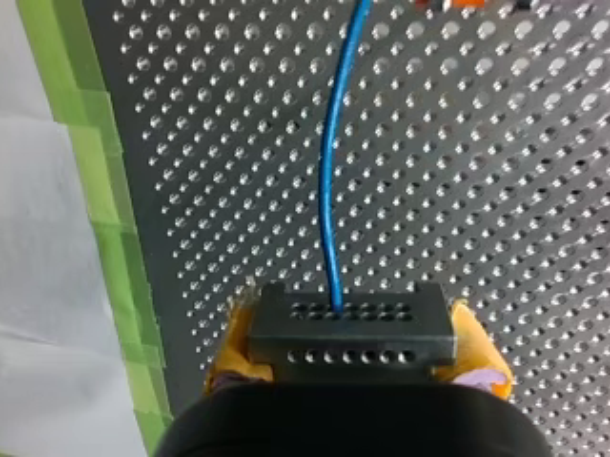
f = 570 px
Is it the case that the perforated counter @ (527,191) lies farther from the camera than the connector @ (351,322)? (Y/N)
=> Y
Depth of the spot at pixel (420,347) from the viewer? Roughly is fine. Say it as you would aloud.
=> twelve centimetres
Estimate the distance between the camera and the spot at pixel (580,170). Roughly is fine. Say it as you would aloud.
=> thirty-four centimetres
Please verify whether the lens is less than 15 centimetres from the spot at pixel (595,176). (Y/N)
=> N
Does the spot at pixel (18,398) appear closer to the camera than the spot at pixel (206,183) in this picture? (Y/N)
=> N
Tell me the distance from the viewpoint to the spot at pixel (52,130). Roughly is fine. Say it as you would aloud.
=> forty-four centimetres
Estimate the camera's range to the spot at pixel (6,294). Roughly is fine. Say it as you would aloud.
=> fifty-six centimetres
